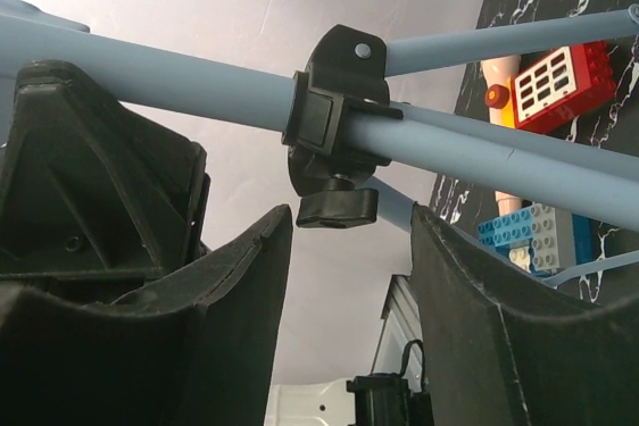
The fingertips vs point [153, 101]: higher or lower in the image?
lower

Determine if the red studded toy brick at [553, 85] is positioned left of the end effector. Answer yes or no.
no

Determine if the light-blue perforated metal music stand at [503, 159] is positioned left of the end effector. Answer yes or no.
no

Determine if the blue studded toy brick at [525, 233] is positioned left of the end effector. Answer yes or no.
no

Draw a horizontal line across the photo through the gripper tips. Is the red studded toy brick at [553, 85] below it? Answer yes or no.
no

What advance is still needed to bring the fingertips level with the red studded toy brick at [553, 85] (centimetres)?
25.7 cm

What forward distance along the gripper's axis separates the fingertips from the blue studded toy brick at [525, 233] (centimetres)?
14.3 cm

